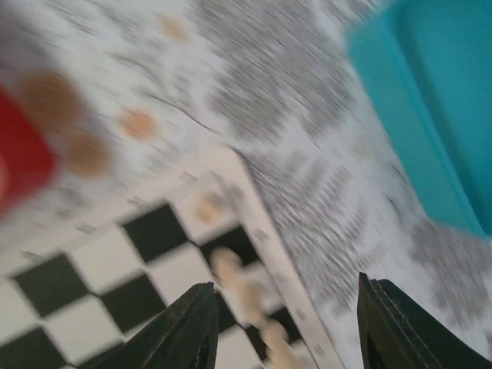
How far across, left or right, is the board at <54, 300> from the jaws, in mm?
Left 161 mm.

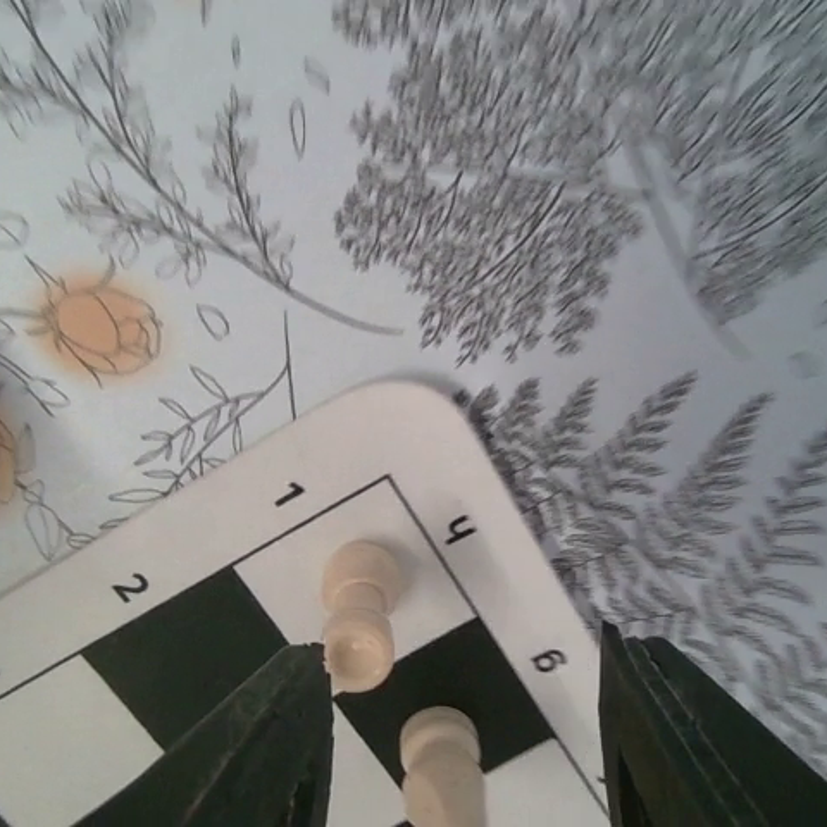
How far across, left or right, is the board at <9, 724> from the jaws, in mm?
Left 99 mm.

